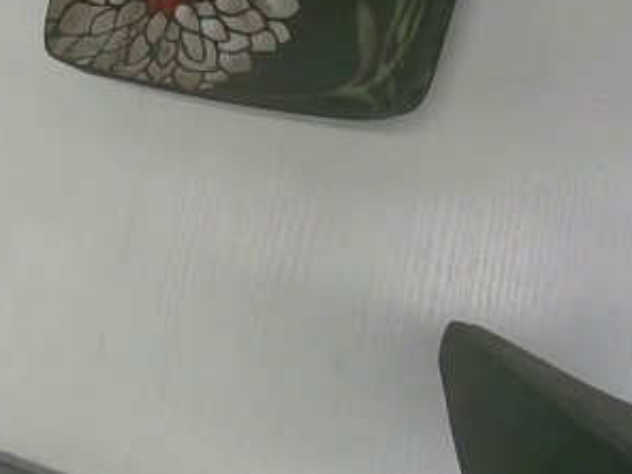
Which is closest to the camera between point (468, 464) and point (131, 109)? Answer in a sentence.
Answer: The nearer one is point (468, 464).
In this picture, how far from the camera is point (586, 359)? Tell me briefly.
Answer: 35.6 centimeters from the camera.
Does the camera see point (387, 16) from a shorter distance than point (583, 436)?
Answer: No.
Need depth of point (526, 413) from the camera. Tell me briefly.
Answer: Approximately 11.5 centimeters.
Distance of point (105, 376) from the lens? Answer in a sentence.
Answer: The depth is 42.3 centimeters.
